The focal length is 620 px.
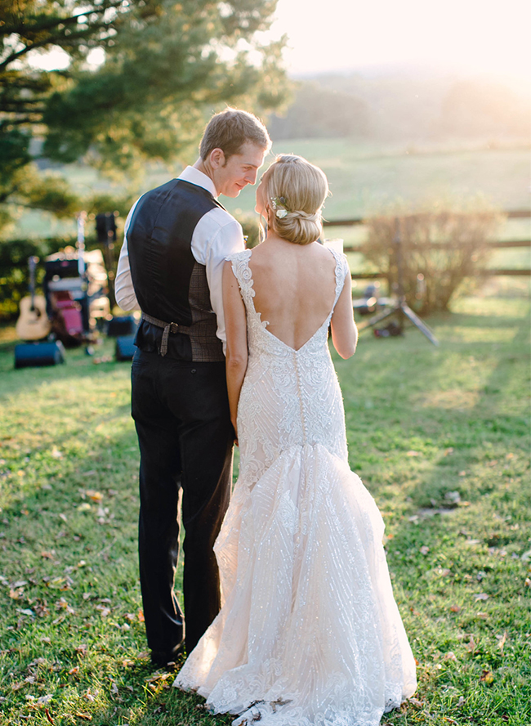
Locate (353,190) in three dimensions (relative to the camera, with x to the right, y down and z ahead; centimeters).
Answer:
(500, -985, 3538)

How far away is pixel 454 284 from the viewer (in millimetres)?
11391

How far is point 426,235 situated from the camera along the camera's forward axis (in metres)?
11.1

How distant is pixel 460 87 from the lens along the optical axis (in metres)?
46.5

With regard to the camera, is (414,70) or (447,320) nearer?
(447,320)

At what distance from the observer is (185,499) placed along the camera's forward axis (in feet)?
8.52

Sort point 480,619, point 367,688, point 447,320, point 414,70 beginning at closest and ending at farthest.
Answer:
point 367,688
point 480,619
point 447,320
point 414,70

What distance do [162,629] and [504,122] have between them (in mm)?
47204

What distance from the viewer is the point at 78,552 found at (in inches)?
156

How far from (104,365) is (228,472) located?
7044mm

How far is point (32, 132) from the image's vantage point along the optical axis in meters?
13.3

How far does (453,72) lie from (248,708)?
62.4 m

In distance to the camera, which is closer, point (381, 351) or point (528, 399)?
point (528, 399)

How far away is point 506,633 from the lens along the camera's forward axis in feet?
9.84

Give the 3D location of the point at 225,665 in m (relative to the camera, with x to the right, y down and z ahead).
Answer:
(-0.16, 1.20, 2.47)

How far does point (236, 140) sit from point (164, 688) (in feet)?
7.51

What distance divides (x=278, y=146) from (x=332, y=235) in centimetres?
1948

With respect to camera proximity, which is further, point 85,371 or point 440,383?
point 85,371

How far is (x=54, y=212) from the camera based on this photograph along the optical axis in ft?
48.3

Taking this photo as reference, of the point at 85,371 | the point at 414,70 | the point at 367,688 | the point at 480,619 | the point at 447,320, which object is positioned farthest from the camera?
the point at 414,70

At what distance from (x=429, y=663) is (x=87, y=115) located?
1029 cm

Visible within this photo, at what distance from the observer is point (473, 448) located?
5391mm

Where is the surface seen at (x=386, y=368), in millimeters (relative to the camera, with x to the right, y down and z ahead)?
(1608, 70, 8227)
